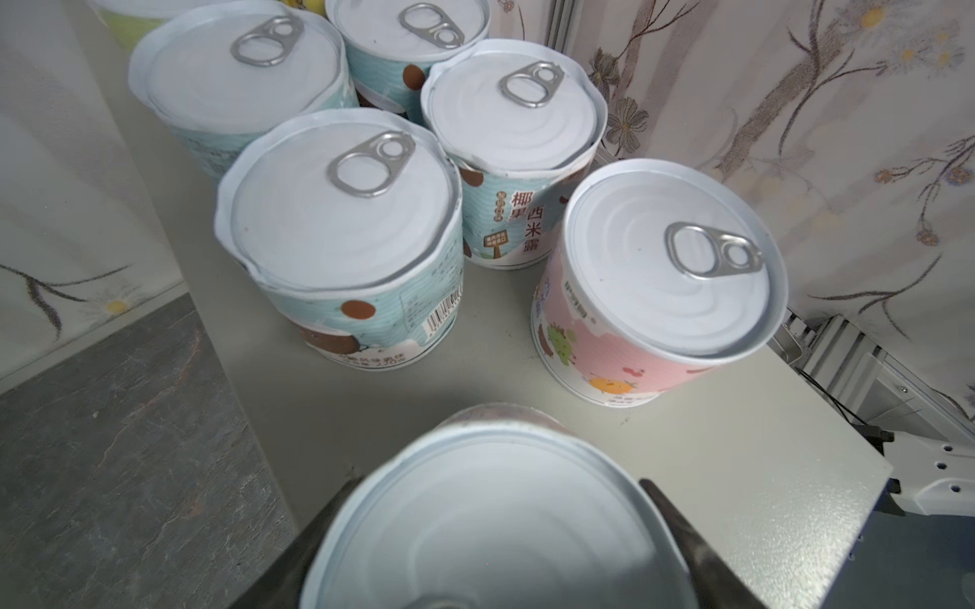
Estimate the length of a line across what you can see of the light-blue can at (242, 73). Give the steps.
Real size ≈ 7.2 cm
Opposite edges: (160, 117), (333, 26)
Size in pixels = sqrt((333 - 160)^2 + (117 - 26)^2) = 195 px
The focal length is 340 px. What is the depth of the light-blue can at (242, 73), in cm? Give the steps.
Distance = focal length * real size / size in pixels = 340 * 7.2 / 195 = 12.6 cm
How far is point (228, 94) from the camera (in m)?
0.123
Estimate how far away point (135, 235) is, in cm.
46.3
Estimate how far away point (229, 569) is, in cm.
38.4
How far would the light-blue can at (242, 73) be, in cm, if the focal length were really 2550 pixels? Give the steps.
Distance = focal length * real size / size in pixels = 2550 * 7.2 / 195 = 94.2 cm
